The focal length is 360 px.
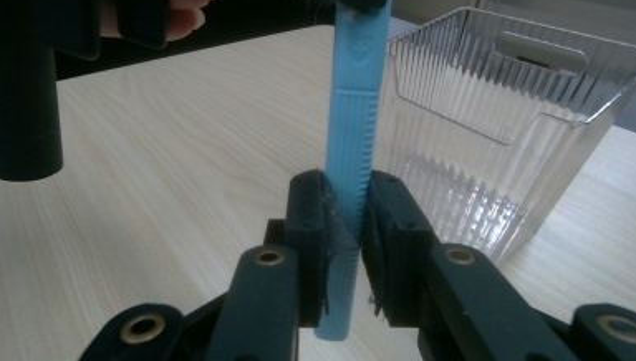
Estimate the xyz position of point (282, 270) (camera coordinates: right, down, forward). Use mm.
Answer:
(-6, 16, 65)

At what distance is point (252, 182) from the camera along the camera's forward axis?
0.27 meters

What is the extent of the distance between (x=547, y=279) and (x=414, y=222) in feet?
0.60

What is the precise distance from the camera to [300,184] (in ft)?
0.29

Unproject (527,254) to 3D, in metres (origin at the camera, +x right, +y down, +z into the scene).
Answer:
(0.129, 0.045, 0.225)

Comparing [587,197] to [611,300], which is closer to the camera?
[611,300]

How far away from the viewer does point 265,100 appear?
1.217 feet

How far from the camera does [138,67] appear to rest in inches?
16.76

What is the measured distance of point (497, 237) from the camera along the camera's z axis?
18.9cm

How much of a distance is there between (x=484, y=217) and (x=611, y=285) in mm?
94

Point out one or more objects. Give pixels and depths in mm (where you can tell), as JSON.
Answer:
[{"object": "table", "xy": [164, 143], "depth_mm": 304}, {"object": "toothbrush", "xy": [356, 93], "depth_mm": 78}, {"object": "clear bin", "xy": [507, 116]}]

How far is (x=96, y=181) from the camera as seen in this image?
26.4cm

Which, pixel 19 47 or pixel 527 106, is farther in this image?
pixel 527 106

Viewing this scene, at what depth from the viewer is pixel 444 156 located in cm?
19.1

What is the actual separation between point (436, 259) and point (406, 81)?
18.2cm

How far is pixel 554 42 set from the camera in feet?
0.68

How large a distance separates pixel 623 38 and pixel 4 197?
5.144ft

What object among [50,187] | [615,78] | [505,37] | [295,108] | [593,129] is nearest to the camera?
[593,129]
